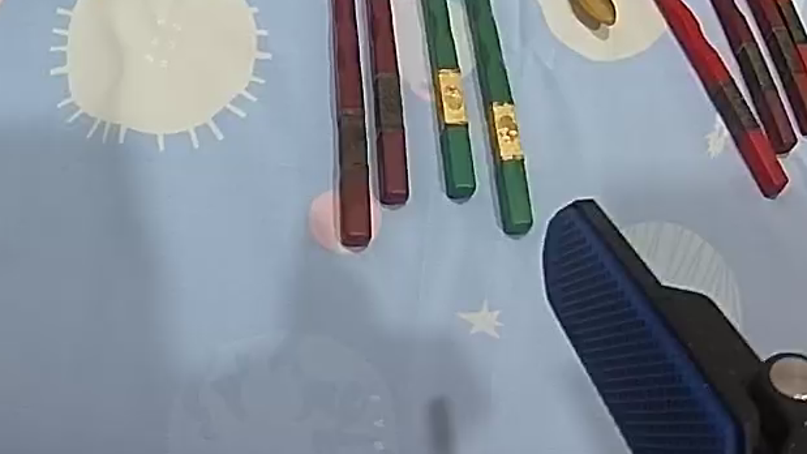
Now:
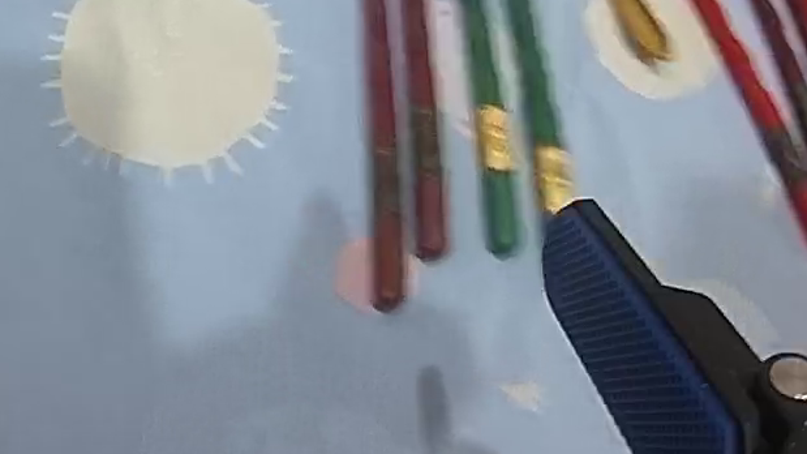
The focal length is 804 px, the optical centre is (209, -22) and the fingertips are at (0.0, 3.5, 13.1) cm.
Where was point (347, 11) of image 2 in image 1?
out of view
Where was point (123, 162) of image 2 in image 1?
[121, 132]
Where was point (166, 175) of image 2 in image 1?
[159, 141]
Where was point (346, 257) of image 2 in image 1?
[317, 204]
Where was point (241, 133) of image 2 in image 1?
[224, 104]
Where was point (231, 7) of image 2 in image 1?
out of view
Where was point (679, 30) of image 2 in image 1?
[628, 0]
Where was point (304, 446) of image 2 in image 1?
[288, 373]
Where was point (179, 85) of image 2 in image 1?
[169, 66]
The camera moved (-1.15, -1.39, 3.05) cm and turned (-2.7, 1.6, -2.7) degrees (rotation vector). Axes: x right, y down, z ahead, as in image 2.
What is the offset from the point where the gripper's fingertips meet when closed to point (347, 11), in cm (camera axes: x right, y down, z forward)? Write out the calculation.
In image 1: out of view, so can't triangulate
Estimated depth ≈ 22.6 cm
Right of the camera = (x - centre x) × depth / focal length = (347 - 209) × 22.6 / 804 = 3.9 cm
Down from the camera = (y - centre y) × depth / focal length = (11 - (-22)) × 22.6 / 804 = 0.9 cm
Offset = (right, down, depth) - fingertips = (3.9, 0.9, 22.6) - (0.0, 3.5, 13.1) = (3.9, -2.6, 9.5) cm
Between the fingers? no
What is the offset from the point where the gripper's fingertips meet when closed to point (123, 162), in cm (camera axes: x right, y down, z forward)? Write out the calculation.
In image 1: (121, 132)
Lens distortion: small
With the camera's turn undone = (121, 132) rotated by (2.7, -1.6, 2.7) degrees = (93, 89)
Parallax in y = 89 - 162 = -73 px
Pixels from centre = 89 - (-22) = 111 px
Depth = (focal length × move down - pixels from centre × move ahead) / parallax = (804 × (-1.39) - 111 × 3.05) / (-73) = (-1117.56 - 338.55) / (-73) = -1456.11 / (-73) = 19.9 cm
Right of the camera = (x - centre x) × depth / focal length = (123 - 209) × 19.9 / 804 = -2.1 cm
Down from the camera = (y - centre y) × depth / focal length = (162 - (-22)) × 19.9 / 804 = 4.6 cm
Offset = (right, down, depth) - fingertips = (-2.1, 4.6, 19.9) - (0.0, 3.5, 13.1) = (-2.1, 1.1, 6.8) cm
Between the fingers? no
